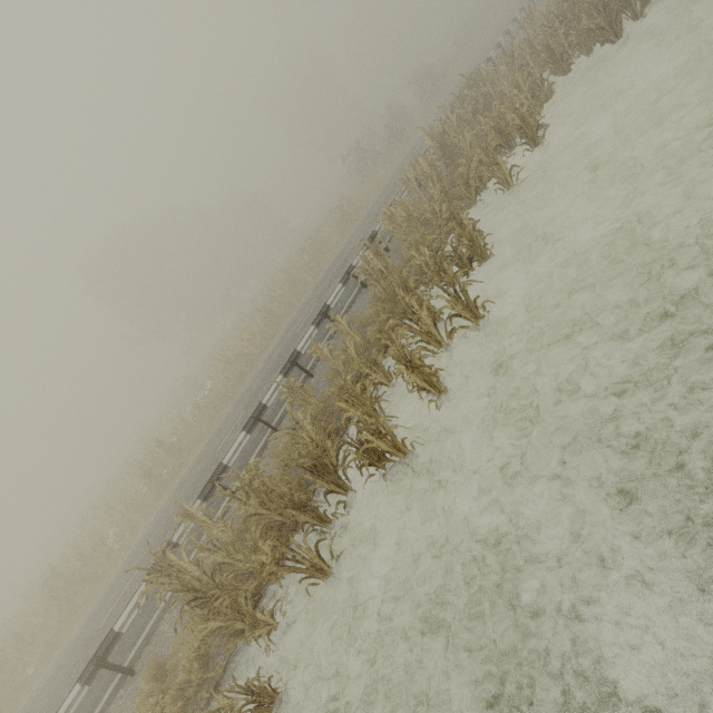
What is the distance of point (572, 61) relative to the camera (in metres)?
12.6

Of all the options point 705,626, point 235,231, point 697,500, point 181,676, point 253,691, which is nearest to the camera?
point 705,626

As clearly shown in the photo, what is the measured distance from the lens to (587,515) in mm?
4016

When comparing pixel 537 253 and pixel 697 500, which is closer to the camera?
pixel 697 500

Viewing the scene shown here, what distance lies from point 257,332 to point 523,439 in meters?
19.7

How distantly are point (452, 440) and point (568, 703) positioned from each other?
3483mm

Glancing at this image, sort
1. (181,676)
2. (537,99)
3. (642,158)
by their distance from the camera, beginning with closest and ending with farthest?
1. (181,676)
2. (642,158)
3. (537,99)

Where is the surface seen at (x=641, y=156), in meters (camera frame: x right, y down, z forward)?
(5.84, -4.10, 7.31)

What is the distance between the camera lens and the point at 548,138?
10.1m

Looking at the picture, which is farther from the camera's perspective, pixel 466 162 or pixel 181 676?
pixel 466 162

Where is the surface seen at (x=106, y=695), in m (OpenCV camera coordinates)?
(-5.53, 7.50, 7.88)

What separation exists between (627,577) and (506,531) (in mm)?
1338

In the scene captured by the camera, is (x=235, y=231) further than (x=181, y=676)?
Yes

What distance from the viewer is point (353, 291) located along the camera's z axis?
13.5 meters

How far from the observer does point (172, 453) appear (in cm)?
1839

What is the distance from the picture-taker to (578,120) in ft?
34.0

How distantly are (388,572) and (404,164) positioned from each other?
23.9 m

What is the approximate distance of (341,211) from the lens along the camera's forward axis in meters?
26.1
